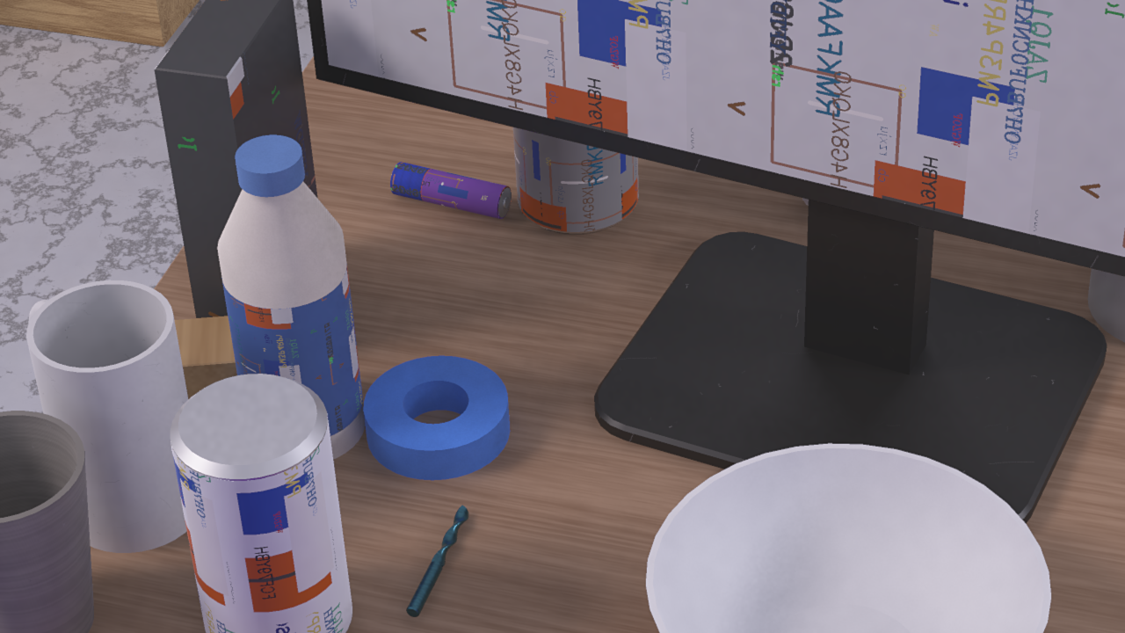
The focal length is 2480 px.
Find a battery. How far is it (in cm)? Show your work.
Pixel: (451, 190)
Edge pixels: (391, 176), (510, 203)
Apparent size = sqrt((510 - 391)^2 + (203 - 176)^2) = 122 px
Real size ≈ 6.9 cm
Depth = focal length * real size / apparent size = 2480 * 6.9 / 122 = 140.3 cm
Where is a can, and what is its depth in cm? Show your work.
Pixel: (262, 507)
Edge pixels: (184, 518), (338, 498)
Apparent size = sqrt((338 - 184)^2 + (518 - 498)^2) = 155 px
Real size ≈ 6.5 cm
Depth = focal length * real size / apparent size = 2480 * 6.5 / 155 = 104.0 cm
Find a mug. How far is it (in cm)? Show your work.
Pixel: (116, 403)
Edge pixels: (90, 283), (149, 548)
Apparent size = sqrt((149 - 90)^2 + (548 - 283)^2) = 271 px
Real size ≈ 12.6 cm
Depth = focal length * real size / apparent size = 2480 * 12.6 / 271 = 115.3 cm
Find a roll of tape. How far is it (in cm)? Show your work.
Pixel: (442, 440)
Edge pixels: (365, 418), (508, 418)
Apparent size = 508 - 365 = 143 px
Real size ≈ 6.9 cm
Depth = focal length * real size / apparent size = 2480 * 6.9 / 143 = 119.7 cm
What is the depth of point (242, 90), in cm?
116.3
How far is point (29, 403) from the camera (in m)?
2.54
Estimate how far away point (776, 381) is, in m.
1.21
